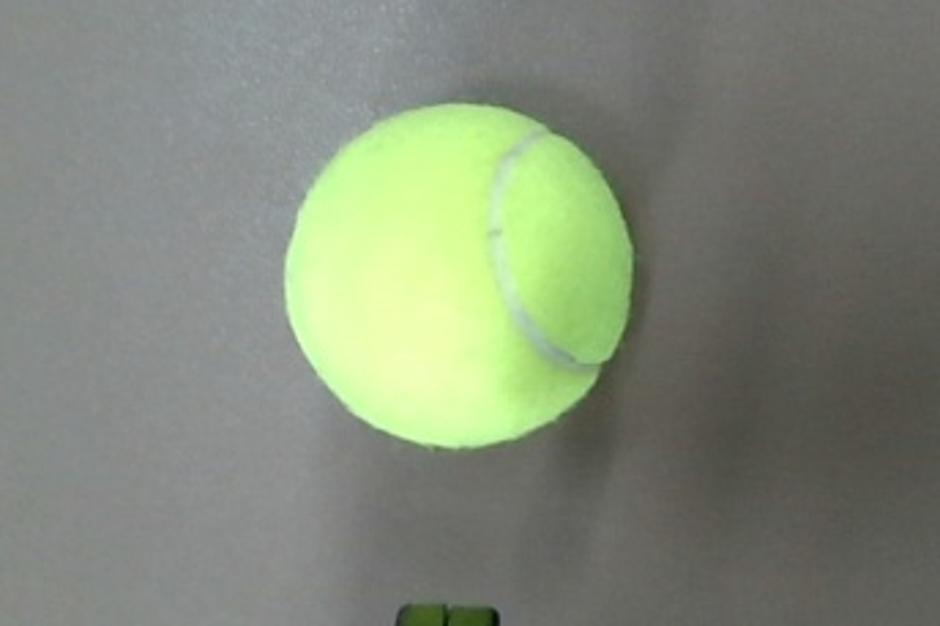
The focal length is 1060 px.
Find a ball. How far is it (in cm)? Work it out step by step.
Location: (454, 274)
Edges: (313, 188), (608, 365)
Size in the image = sqrt((608 - 313)**2 + (365 - 188)**2) = 344 px
True size ~ 6.6 cm
Depth = focal length * true size / size in the image = 1060 * 6.6 / 344 = 20.3 cm
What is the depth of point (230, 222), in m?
0.24
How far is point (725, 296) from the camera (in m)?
0.24
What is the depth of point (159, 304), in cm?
24.1
